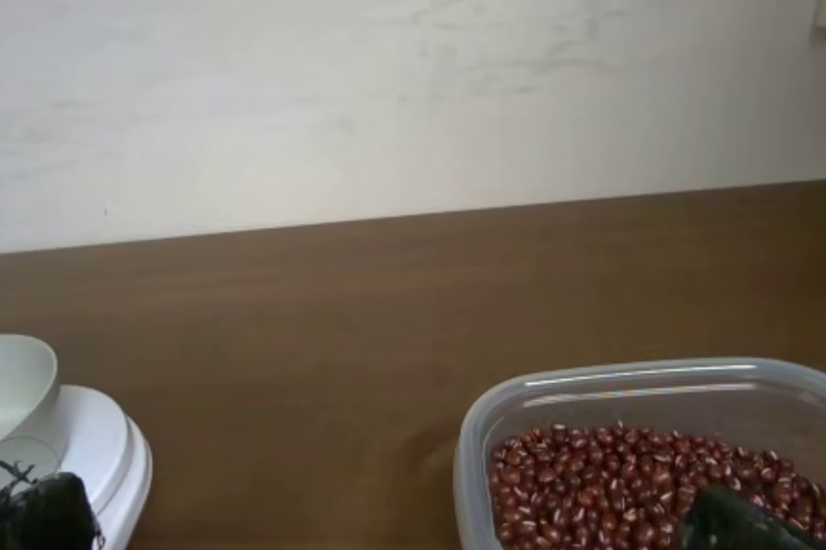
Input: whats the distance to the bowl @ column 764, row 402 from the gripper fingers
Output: Roughly 22.5 cm.
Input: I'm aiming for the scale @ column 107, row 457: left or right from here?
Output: Left, that's it.
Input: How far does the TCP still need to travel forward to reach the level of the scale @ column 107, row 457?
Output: Around 17.4 cm to go.
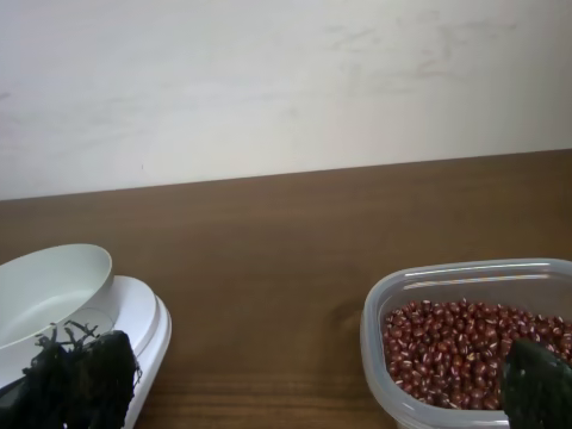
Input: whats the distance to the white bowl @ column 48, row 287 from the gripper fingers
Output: Roughly 33.6 cm.
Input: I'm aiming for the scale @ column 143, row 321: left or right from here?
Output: Left, that's it.
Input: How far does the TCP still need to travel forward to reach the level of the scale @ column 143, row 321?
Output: Around 17.4 cm to go.
